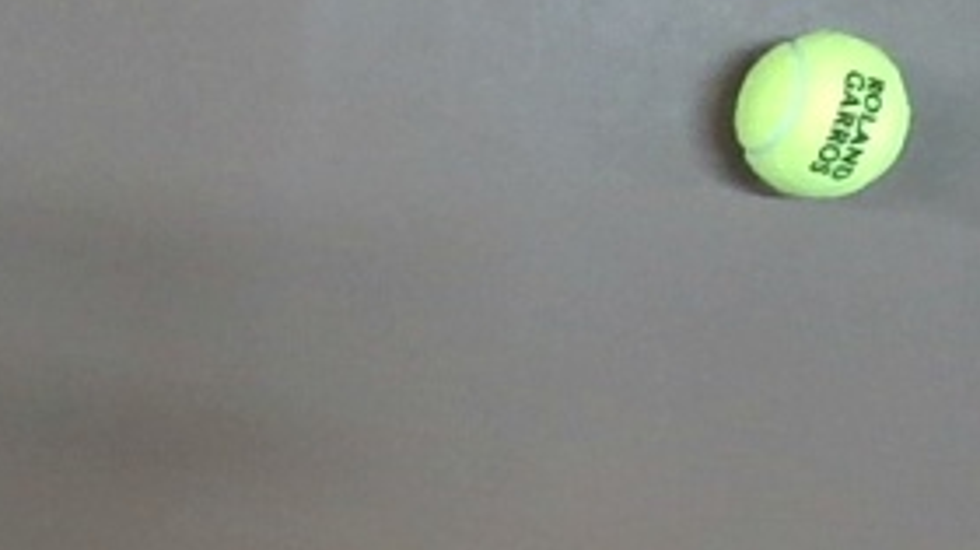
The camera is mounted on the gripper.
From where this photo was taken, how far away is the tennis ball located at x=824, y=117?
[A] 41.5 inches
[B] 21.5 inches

B

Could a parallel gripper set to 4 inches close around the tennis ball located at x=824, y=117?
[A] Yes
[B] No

A

